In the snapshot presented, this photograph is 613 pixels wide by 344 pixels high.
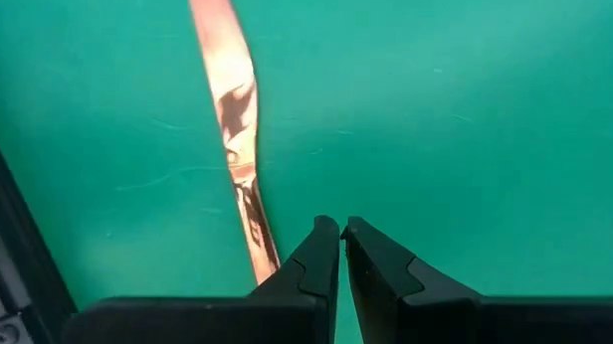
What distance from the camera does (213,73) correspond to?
14.0cm

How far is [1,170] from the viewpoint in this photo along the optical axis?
147mm

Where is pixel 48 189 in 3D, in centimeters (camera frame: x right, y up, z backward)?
(-12.1, -0.8, -15.0)

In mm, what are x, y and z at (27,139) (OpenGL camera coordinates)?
(-129, 15, -148)

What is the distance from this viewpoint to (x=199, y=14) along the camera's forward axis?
0.454 feet

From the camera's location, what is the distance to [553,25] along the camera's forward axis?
0.132 metres

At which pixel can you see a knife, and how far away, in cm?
[232,124], 14.1 cm

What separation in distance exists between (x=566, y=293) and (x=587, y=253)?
0.066 ft

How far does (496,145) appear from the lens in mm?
137

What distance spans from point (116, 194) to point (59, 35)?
2.96 inches

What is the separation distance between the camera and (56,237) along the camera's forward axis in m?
0.151

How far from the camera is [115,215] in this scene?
0.149 metres

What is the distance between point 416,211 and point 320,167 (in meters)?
0.046

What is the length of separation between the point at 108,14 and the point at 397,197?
15.0cm

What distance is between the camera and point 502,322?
0.114 ft
